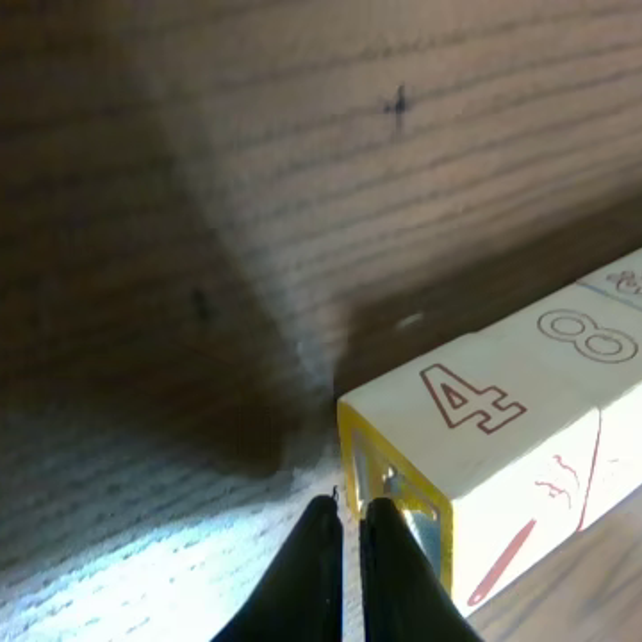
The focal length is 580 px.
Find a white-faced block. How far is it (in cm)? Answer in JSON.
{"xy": [468, 430], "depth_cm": 8.8}
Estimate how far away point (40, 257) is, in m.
0.063
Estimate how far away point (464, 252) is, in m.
0.103
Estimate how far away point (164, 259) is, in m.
0.071
